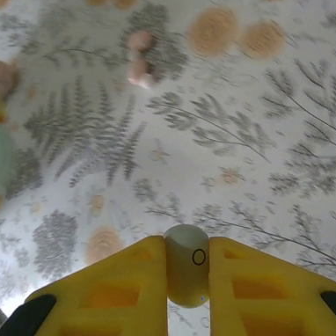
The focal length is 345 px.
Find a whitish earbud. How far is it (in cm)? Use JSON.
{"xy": [186, 272], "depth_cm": 8.6}
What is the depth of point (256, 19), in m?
0.248
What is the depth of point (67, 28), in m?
0.357
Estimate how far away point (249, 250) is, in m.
0.082
